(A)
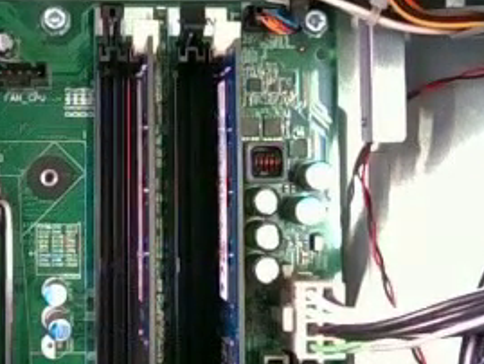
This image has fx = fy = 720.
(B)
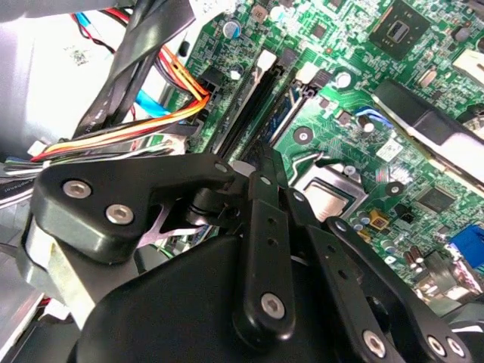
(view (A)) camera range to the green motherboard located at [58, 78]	19 cm
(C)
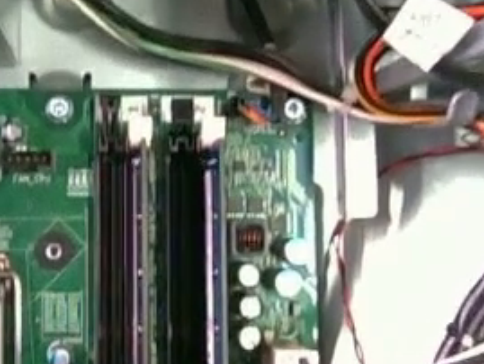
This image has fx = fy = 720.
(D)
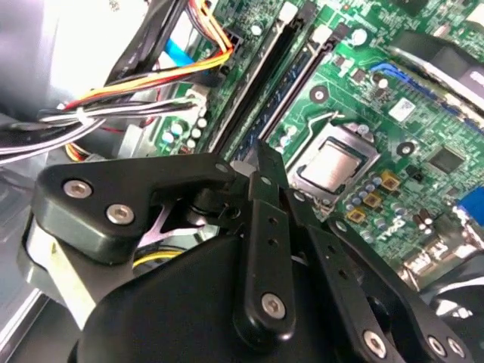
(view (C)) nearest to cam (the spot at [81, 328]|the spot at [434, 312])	the spot at [81, 328]
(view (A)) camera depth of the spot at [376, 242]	22 cm
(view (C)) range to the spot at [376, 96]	21 cm
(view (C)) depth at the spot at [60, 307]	21 cm
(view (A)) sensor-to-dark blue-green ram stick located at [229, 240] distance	18 cm
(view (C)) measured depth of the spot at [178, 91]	22 cm
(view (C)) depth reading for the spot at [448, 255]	25 cm
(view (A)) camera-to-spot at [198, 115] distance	19 cm
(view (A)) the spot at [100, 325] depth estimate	19 cm
